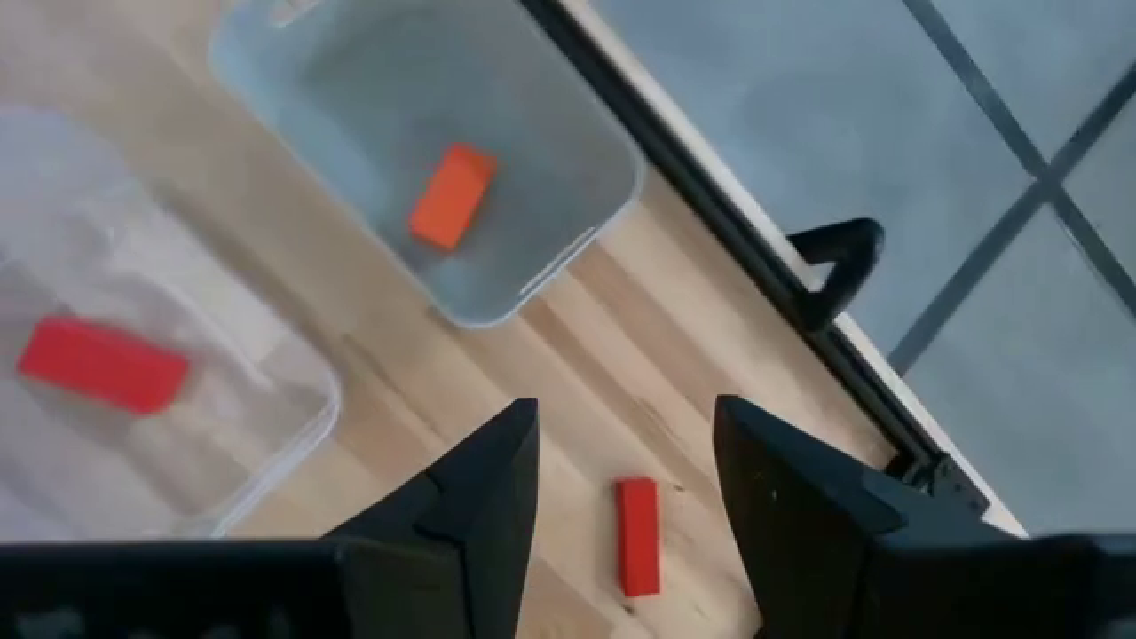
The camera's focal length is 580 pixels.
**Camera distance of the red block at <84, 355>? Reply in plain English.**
Measured from the camera, the red block at <84, 355> is 0.29 meters away.

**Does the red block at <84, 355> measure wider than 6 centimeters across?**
Nope

